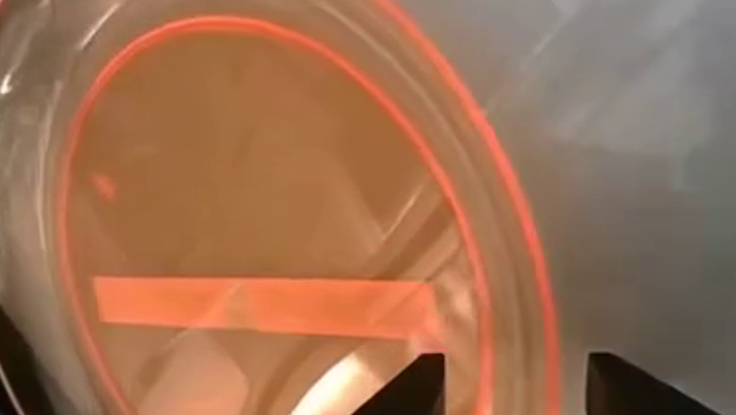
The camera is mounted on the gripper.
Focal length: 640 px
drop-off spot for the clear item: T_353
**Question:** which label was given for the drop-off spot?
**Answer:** The drop-off spot is labelled T_353.

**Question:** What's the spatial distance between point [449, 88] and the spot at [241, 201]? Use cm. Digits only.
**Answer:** 5.4

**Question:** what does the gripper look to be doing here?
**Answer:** It seems to be held close over a clear, rounded item, perhaps to pick it up, but the exact task isn't clear.

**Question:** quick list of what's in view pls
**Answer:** clear rounded item with bright trim, grey surface, dark gripper tips

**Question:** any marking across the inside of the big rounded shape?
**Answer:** Yes, a straight solid orange bar runs across its lower part.

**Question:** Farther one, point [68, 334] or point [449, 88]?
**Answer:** point [68, 334]

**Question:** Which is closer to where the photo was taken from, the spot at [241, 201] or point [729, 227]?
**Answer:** point [729, 227]

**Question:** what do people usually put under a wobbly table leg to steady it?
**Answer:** a folded bit of paper or card

